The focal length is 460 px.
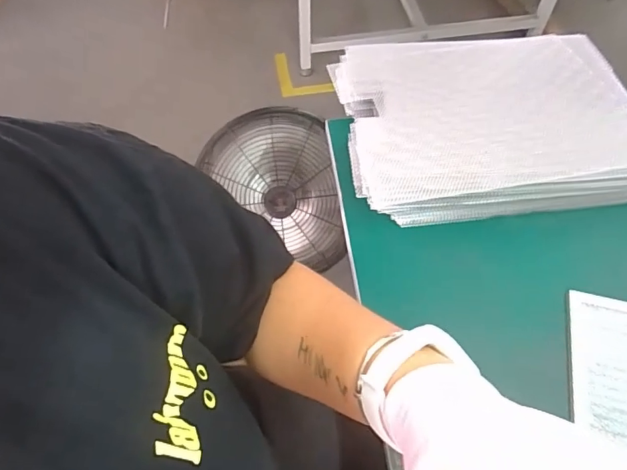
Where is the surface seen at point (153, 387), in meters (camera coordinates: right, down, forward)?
(-0.087, 0.083, 0.253)

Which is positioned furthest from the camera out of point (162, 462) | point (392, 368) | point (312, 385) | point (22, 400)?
point (312, 385)

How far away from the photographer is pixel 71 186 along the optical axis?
22.6 centimetres

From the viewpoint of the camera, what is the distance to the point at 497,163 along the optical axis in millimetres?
534

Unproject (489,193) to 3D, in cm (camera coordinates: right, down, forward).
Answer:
(19.7, -4.8, 53.3)

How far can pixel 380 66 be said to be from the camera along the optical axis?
0.632 meters

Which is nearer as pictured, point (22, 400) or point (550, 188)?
point (22, 400)

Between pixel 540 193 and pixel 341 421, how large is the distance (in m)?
0.367

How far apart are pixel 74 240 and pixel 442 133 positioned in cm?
44.8

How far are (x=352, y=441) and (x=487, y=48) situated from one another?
0.551 m

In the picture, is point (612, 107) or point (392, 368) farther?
point (612, 107)

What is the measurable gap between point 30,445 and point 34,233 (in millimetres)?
89

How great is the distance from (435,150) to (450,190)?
0.172ft

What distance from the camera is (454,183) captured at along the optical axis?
52.4cm

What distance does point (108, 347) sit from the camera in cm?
22.8

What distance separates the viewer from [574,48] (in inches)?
24.94

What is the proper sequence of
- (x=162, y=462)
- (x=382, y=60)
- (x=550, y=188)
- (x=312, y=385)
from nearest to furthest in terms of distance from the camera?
1. (x=162, y=462)
2. (x=312, y=385)
3. (x=550, y=188)
4. (x=382, y=60)

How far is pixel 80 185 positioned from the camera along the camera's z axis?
23.1 cm

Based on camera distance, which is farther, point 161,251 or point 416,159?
point 416,159

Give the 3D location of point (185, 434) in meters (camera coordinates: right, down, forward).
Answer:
(-0.071, 0.109, 0.260)

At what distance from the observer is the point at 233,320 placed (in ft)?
1.077

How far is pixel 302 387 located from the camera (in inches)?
14.00

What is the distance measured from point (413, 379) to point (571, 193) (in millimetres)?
403
